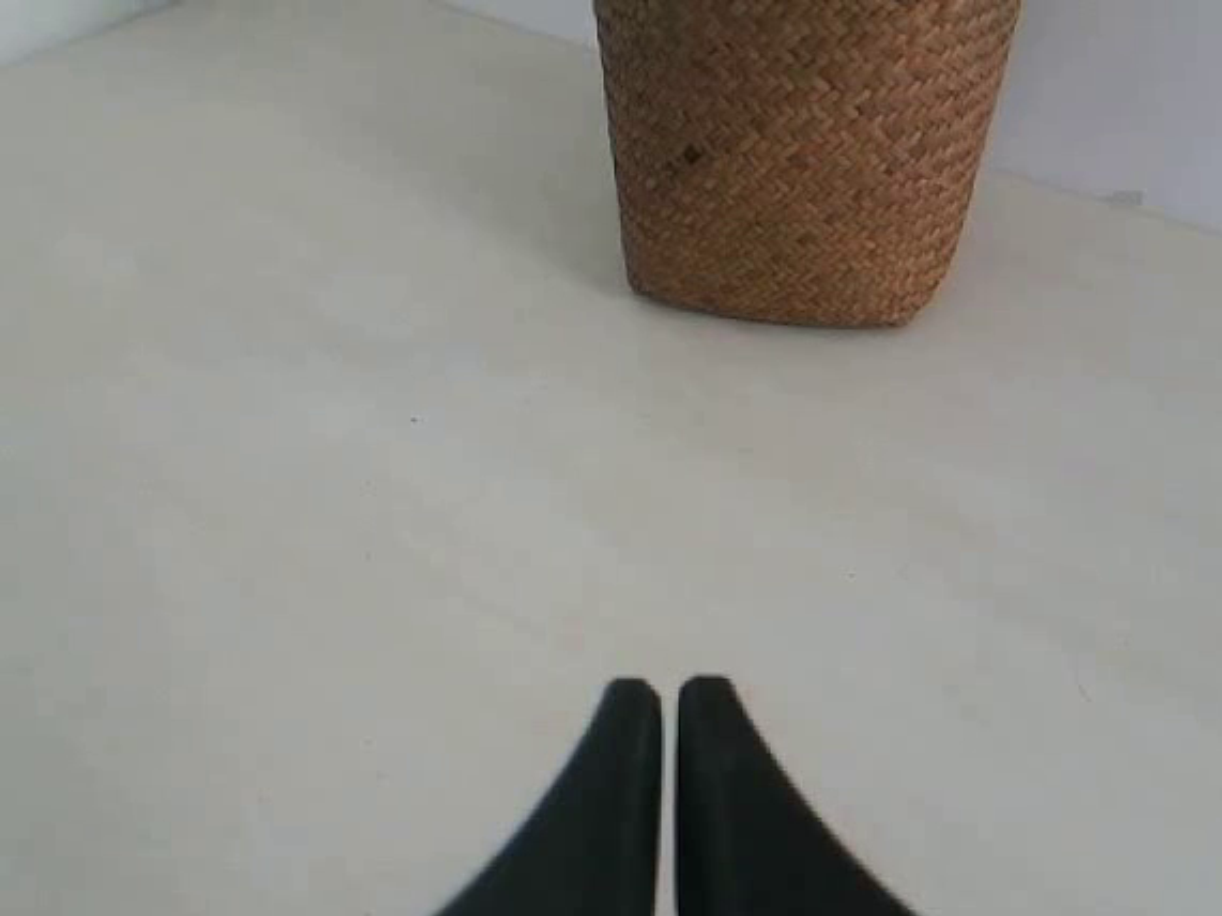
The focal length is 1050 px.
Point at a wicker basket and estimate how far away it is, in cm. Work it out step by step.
Pixel: (801, 138)
Endpoints: (617, 162), (976, 162)
Apparent size = 976 − 617 = 359 px
Actual size ≈ 18.4 cm
Depth = focal length × actual size / apparent size = 1050 × 18.4 / 359 = 53.8 cm
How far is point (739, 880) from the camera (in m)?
0.08
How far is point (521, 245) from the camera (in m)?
0.66
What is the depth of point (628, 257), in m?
0.61
